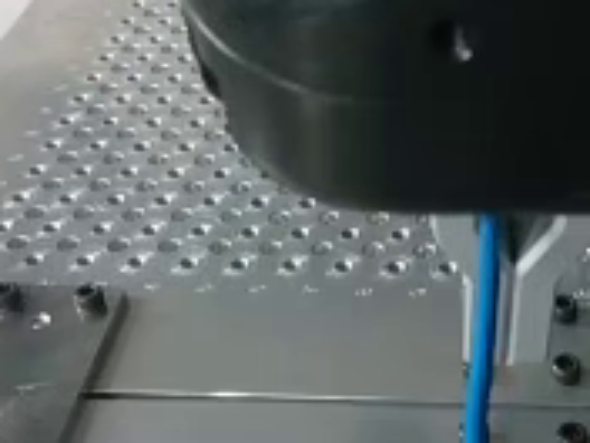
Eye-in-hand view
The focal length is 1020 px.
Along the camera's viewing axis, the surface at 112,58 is 540 millimeters out.
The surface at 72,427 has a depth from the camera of 336 millimeters.
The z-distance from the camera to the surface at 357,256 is 391 millimeters.
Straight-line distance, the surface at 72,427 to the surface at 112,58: 253 millimeters.
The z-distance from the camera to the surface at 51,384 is 348 millimeters.
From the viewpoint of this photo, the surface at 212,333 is 366 millimeters away.
